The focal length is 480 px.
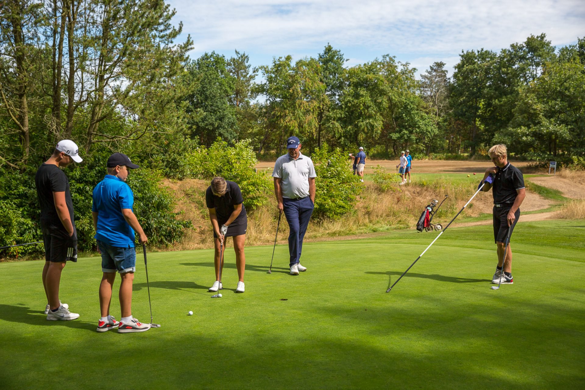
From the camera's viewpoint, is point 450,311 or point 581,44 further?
point 581,44

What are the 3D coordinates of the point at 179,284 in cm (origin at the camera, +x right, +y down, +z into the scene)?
(-162, 129, 685)

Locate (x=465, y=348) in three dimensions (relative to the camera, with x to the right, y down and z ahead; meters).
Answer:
(1.47, 1.31, 4.07)

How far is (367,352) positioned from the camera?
3.95 m

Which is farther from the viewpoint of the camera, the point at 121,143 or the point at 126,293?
the point at 121,143

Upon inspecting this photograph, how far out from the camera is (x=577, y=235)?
45.7 ft

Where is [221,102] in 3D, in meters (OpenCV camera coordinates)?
(-7.69, -10.11, 51.91)

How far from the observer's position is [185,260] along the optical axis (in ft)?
30.5

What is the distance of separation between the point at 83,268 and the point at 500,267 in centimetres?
691

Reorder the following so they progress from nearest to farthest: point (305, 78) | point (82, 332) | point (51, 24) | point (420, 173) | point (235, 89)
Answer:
point (82, 332) < point (51, 24) < point (420, 173) < point (305, 78) < point (235, 89)

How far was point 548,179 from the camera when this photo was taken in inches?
1303

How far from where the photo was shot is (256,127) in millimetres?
60281

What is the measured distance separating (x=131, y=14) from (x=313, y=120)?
1486 inches

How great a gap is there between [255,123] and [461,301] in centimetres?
5824

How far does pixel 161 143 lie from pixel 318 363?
16.3 meters

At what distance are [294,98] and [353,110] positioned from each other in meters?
8.42

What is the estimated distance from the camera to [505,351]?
4.00 m

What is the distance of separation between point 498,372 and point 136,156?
741 inches

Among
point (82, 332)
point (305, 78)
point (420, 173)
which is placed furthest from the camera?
point (305, 78)

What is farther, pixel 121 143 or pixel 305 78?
pixel 305 78

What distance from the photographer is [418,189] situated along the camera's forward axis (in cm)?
2911

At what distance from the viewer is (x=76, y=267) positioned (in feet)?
28.1

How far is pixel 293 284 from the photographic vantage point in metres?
6.68
